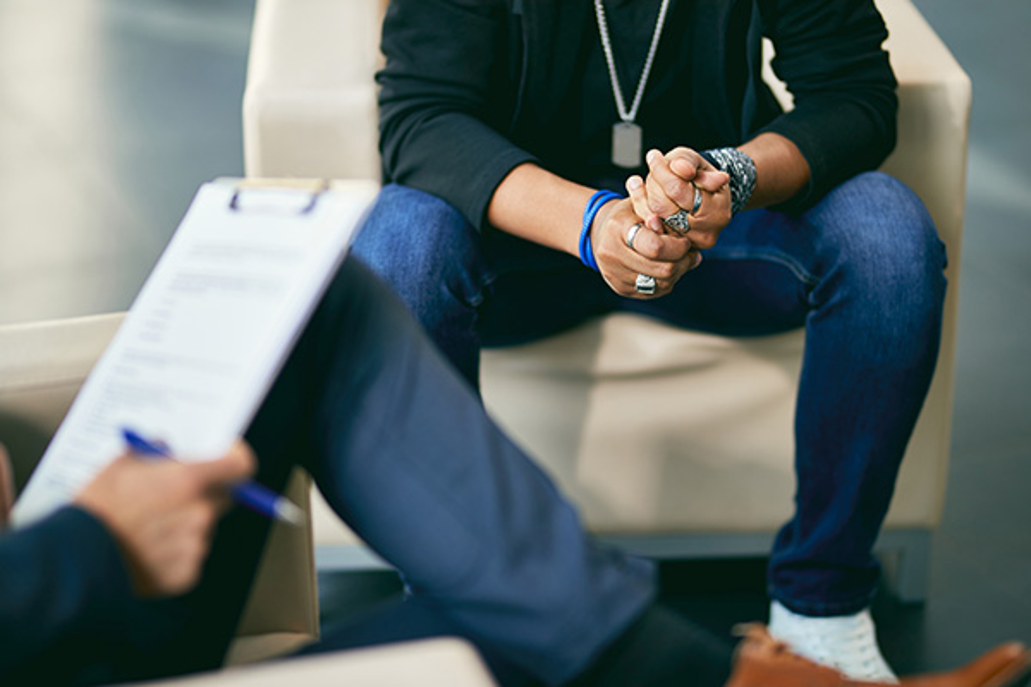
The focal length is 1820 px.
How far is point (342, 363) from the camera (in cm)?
137.9
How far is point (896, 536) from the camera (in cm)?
196.7
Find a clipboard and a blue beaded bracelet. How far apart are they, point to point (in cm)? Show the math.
Clipboard: pixel (207, 327), depth ≈ 130.5 cm
Blue beaded bracelet: pixel (590, 222), depth ≈ 175.1 cm
Gap across the image ≈ 31.1 cm
Depth gap = 175.1 - 130.5 = 44.6 cm
Distance = √(gap across the image² + depth gap²) = √(31.1² + 44.6²) = 54.4 cm
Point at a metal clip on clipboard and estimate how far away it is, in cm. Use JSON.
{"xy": [277, 194], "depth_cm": 134.9}
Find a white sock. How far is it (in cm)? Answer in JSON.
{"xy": [834, 643], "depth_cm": 175.2}
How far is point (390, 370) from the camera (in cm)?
137.9
